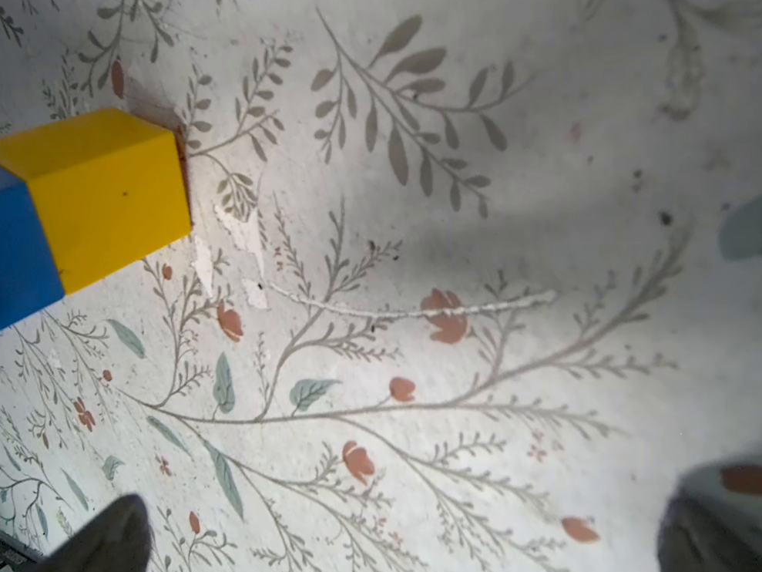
For the yellow block, what's the left/right correction for the gripper (centimeters)? Round it. Leave out the unit. Use signs: + is right.
Answer:
-8
What forward distance along the gripper's pointing direction separates the fingertips from the yellow block (centimeters)? Round it. Leave out the unit.
Answer:
6
